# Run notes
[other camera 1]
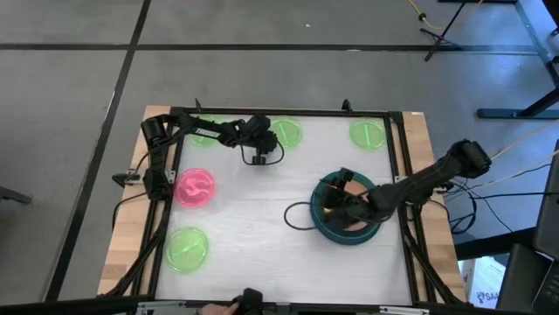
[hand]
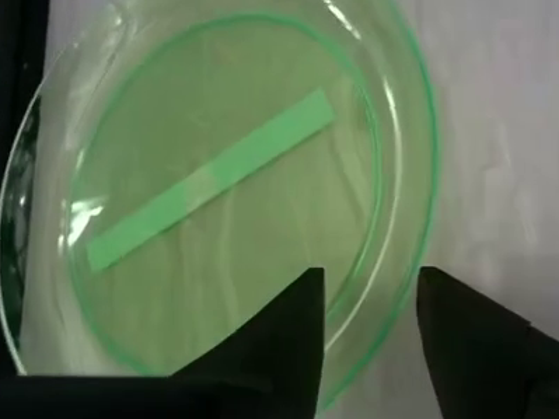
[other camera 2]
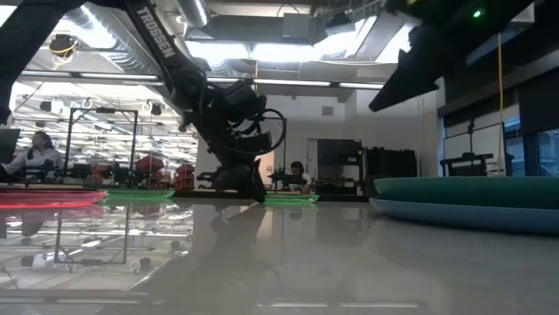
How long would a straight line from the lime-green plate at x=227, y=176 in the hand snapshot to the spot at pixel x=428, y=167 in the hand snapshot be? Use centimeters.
5.9 centimetres
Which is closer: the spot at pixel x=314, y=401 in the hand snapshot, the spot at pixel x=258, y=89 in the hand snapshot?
the spot at pixel x=314, y=401 in the hand snapshot
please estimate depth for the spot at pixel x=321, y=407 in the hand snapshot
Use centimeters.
11.0 centimetres
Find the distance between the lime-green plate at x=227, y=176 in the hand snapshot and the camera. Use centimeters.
13.7 centimetres
